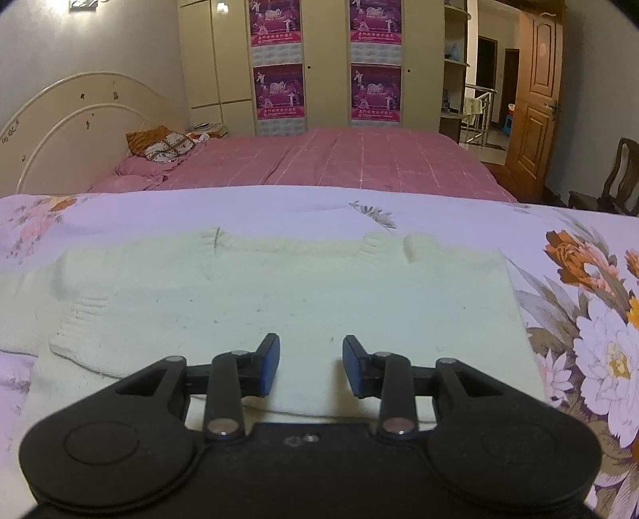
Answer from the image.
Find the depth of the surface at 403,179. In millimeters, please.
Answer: ~1041 mm.
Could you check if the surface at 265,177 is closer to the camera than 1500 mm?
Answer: Yes.
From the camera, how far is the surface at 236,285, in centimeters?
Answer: ~23.8 cm.
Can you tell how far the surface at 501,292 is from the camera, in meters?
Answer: ~0.212 m.
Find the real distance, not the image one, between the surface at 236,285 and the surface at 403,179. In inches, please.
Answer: ~38.1 in.
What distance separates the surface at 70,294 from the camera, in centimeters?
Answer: ~23.0 cm.
